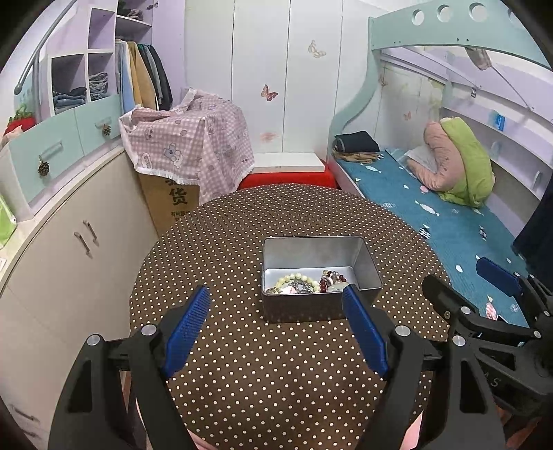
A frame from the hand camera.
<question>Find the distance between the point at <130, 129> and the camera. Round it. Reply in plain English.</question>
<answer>The camera is 80 centimetres from the point at <130, 129>.</answer>
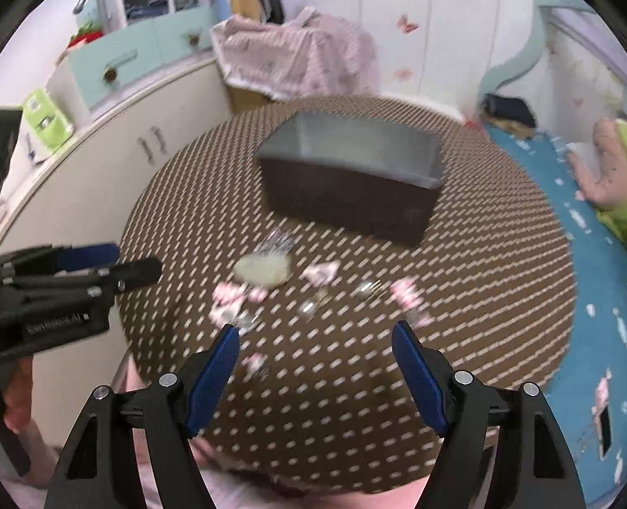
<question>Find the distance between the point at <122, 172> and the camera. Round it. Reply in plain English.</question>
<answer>The camera is 63 centimetres from the point at <122, 172>.</answer>
